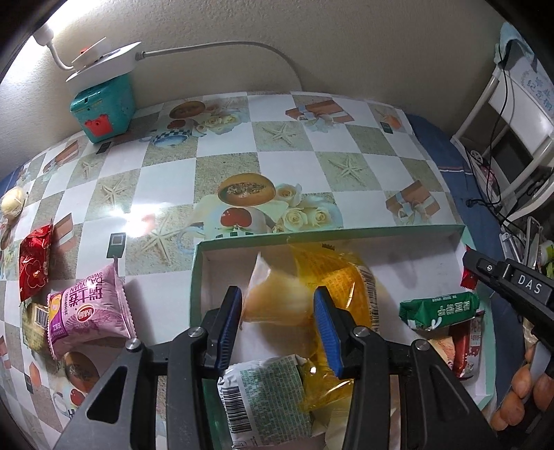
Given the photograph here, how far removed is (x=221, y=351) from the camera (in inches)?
2.69

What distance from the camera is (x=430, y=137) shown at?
0.310 metres

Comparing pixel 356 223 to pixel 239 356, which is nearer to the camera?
pixel 239 356

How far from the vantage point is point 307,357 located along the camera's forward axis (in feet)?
0.441

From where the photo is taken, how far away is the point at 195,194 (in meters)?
0.184

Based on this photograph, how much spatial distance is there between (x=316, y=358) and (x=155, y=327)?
117mm

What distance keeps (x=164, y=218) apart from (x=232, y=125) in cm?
14.4

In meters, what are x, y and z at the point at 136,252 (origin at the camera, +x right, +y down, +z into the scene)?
(-0.118, 0.013, 0.153)

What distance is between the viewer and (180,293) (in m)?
0.146

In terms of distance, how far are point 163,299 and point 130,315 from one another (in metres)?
0.031

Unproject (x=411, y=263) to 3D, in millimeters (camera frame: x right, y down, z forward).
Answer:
(133, 25, 178)

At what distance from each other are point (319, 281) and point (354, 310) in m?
0.029

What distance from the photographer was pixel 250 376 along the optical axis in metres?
0.104

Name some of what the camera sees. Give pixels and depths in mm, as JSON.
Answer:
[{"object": "pale yellow bun packet", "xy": [274, 298], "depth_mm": 114}, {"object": "tabletop", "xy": [242, 166], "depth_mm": 205}]

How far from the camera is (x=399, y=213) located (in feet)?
0.673

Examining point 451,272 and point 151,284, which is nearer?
point 151,284

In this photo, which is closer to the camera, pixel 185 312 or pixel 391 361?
pixel 391 361

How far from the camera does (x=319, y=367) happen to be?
0.110 meters
